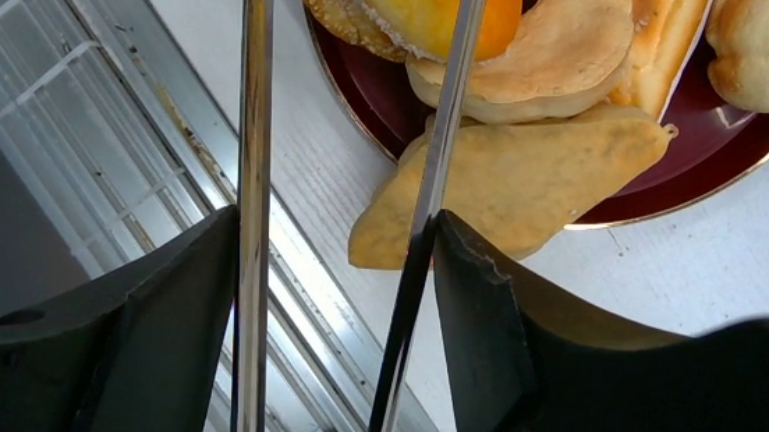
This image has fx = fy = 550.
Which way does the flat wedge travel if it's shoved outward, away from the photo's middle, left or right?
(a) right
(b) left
a
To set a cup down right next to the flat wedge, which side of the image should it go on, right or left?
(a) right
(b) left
a
